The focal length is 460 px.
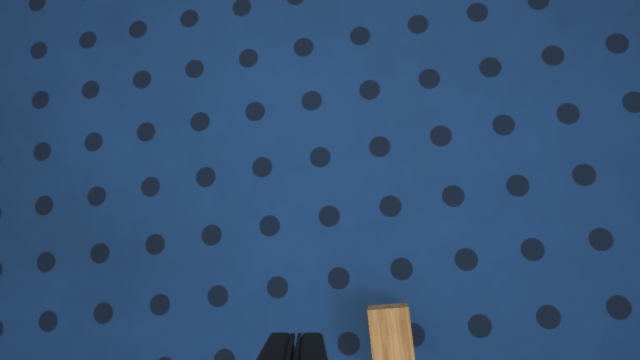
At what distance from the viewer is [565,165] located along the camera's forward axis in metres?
0.246

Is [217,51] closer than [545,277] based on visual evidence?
No

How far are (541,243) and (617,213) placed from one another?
0.041m

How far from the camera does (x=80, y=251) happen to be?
27.2 cm

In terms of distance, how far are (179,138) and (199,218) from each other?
5.0 cm

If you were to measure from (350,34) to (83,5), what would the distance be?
17.7 cm

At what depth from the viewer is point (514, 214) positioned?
0.245 metres

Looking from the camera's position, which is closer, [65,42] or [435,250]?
[435,250]

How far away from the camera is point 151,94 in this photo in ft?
0.932

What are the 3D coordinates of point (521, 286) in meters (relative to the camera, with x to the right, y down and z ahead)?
(0.104, 0.055, 0.238)

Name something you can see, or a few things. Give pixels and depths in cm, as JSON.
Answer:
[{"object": "block", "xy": [390, 332], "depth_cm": 22.1}]

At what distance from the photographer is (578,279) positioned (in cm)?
23.5

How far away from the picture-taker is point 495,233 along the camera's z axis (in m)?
0.244

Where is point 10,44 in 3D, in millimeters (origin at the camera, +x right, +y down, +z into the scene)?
(-203, -89, 303)

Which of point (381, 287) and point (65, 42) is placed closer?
point (381, 287)

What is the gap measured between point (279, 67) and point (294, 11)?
3.7 centimetres

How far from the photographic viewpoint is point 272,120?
27.1 centimetres

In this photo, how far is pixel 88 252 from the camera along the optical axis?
27.2cm
